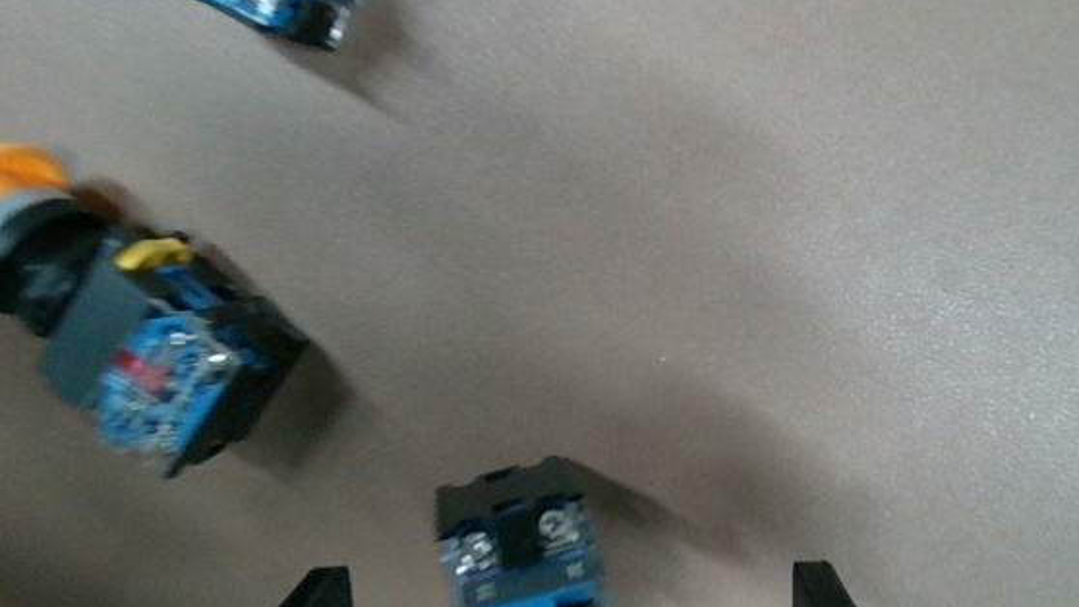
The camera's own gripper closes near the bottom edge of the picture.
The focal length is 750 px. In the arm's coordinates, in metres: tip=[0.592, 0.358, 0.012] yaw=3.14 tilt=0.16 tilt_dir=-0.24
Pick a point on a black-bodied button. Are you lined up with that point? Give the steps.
Black-bodied button: at (524, 584)
Going straight down, the gripper lands at: (574, 578)
Offset right in the picture ≈ -0.006 m
Offset up in the picture ≈ 0.007 m
Picture right, in the arm's axes = (cos(yaw), sin(yaw)) = (cos(3.14), sin(3.14)) = (-1.000, 0.002)
Picture up, in the arm's axes = (-sin(yaw), cos(yaw)) = (-0.002, -1.000)
Move = offset right * picture right + offset up * picture up = -0.006 * (-1.000, 0.002) + 0.007 * (-0.002, -1.000) = (0.006, -0.007) m
New position = tip + move = (0.592, 0.358) + (0.006, -0.007) = (0.598, 0.351) m
Length of the move = sqrt(0.006^2 + (-0.007)^2) = 0.009 m
Lined up (within 0.02 m)? 0.009 < 0.02, so yes
